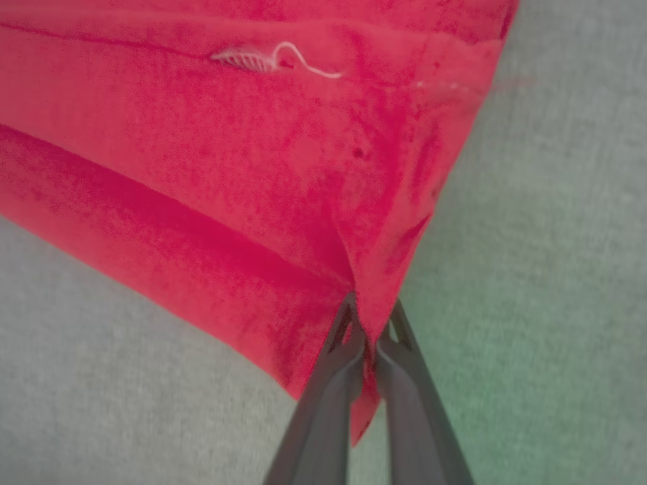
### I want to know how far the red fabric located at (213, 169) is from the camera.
11.2 centimeters

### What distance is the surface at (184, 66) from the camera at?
11.3 centimeters

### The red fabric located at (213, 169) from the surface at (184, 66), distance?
3.5 centimeters

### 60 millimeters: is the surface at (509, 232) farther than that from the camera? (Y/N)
Y

